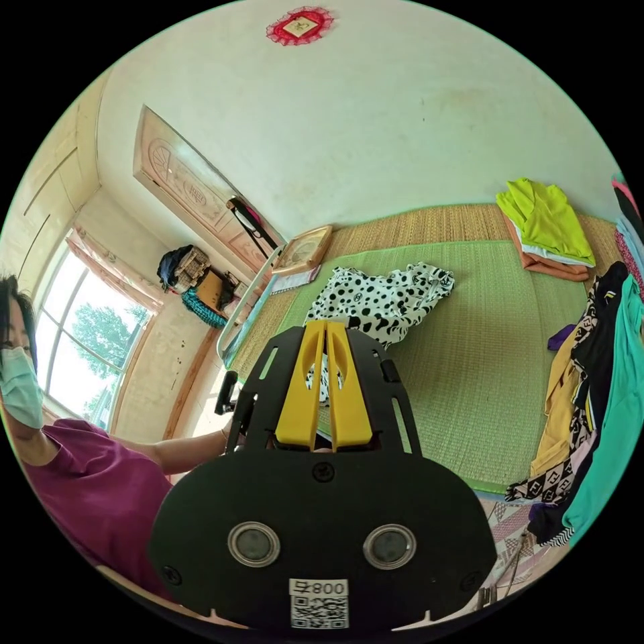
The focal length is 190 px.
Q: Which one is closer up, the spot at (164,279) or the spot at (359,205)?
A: the spot at (359,205)
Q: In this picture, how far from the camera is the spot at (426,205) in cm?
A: 66 centimetres
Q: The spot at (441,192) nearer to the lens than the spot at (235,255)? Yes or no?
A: yes
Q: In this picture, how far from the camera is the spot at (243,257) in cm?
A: 187 centimetres
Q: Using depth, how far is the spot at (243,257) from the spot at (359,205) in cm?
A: 150 centimetres
